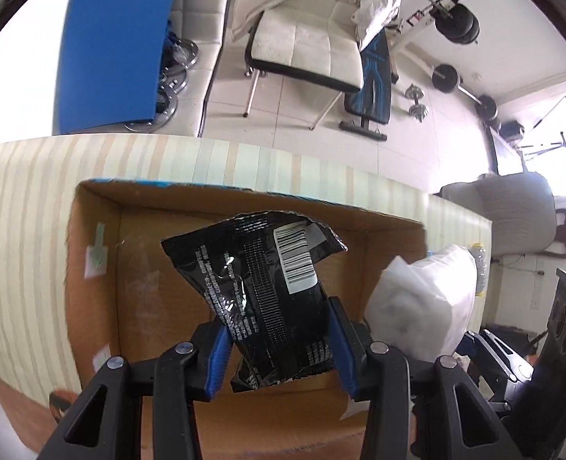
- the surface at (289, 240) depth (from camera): 11 cm
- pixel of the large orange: No large orange in view
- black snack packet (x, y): (263, 286)
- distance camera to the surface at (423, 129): 143 cm
